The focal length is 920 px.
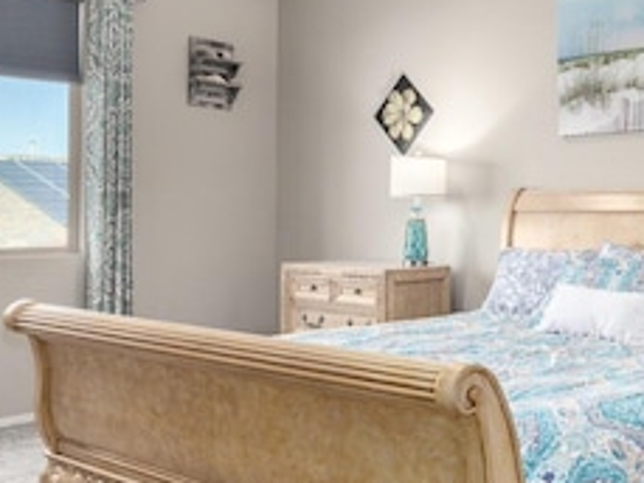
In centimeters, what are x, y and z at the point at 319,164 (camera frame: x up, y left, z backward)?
(52, -2, -624)

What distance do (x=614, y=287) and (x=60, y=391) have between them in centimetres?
210

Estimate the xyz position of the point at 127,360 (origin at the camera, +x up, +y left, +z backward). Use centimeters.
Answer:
(-35, 54, -297)

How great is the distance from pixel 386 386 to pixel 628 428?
27.3 inches

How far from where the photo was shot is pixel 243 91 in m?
6.38

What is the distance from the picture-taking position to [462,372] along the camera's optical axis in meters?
1.80

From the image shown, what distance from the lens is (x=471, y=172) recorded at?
523 cm

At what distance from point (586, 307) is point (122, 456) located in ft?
5.81

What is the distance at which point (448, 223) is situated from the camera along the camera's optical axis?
5.38m

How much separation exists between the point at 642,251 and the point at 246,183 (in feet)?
10.2

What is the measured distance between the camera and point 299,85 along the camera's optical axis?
6.37 m

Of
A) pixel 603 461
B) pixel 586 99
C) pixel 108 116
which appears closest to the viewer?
pixel 603 461

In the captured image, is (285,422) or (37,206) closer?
(285,422)

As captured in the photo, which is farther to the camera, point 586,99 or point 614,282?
point 586,99

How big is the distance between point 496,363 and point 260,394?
95 centimetres

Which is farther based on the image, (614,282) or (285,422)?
(614,282)

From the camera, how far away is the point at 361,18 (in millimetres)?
5897

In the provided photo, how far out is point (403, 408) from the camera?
2.03m

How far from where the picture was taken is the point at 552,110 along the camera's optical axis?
4745mm

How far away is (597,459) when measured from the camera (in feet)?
6.73

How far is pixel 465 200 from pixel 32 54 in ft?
8.24

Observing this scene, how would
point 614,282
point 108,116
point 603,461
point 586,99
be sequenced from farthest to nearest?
point 108,116, point 586,99, point 614,282, point 603,461

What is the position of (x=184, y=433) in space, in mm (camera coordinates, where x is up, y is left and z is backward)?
(-539, 359, -2781)
